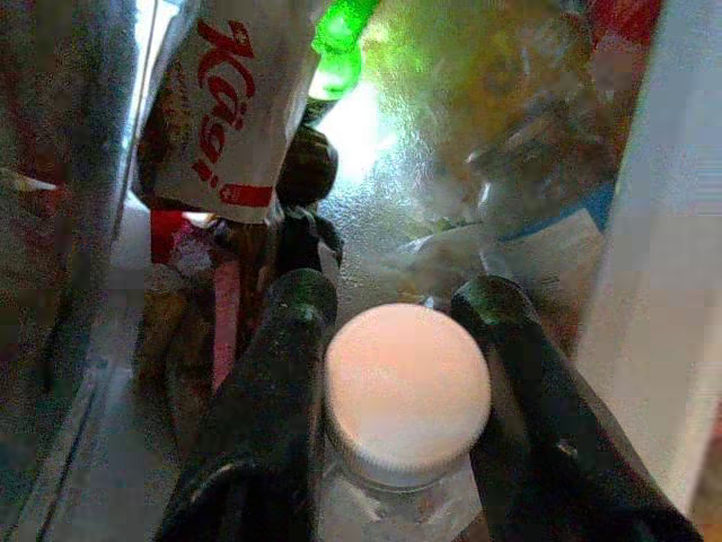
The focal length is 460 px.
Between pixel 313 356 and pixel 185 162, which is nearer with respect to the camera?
pixel 313 356

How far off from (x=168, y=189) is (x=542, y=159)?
0.25 meters

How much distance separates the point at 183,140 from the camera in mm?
311

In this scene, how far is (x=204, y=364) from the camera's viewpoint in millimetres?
364

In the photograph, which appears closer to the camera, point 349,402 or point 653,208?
point 349,402

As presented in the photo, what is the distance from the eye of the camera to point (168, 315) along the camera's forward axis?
37.4 centimetres

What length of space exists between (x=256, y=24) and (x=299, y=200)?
147 mm

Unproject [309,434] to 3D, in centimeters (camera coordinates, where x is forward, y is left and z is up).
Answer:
(6.0, 0.7, -2.1)

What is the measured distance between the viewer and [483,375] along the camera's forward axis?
74mm

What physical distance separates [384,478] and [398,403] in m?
0.01

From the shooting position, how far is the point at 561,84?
9.42 inches

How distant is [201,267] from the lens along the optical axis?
36.9 cm

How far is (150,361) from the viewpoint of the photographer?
0.41 meters

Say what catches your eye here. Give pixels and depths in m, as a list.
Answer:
- white cap (406, 377): 0.073 m

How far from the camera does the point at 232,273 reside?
1.082 ft

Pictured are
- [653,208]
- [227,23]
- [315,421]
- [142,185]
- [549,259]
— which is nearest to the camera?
[315,421]

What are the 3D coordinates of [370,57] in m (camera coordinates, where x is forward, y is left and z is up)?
(0.392, -0.005, 0.182)

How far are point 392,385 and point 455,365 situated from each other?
1.1 centimetres
